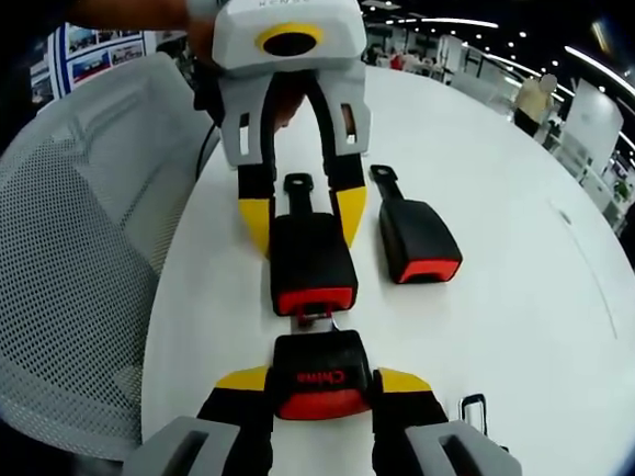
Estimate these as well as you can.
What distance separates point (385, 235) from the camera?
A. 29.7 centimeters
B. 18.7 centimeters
B. 18.7 centimeters
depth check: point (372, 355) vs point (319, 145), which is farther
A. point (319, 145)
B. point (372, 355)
A. point (319, 145)
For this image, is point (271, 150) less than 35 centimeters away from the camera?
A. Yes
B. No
A. Yes
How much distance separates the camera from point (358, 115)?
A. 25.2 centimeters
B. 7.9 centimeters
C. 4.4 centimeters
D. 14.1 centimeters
D. 14.1 centimeters
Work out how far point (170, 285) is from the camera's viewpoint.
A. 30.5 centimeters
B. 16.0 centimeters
B. 16.0 centimeters
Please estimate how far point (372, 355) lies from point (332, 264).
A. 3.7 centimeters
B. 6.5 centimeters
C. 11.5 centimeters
B. 6.5 centimeters
